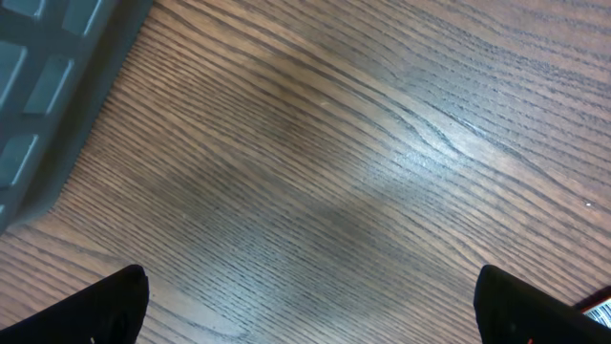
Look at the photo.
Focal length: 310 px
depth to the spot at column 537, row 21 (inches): 6.0
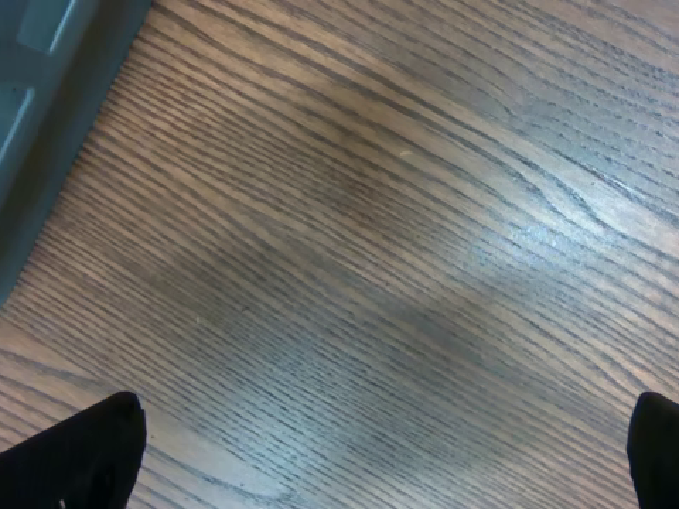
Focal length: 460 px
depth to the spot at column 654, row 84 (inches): 5.8
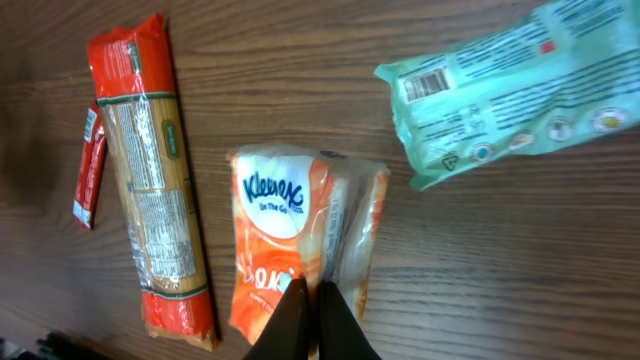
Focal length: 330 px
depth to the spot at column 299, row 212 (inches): 3.6
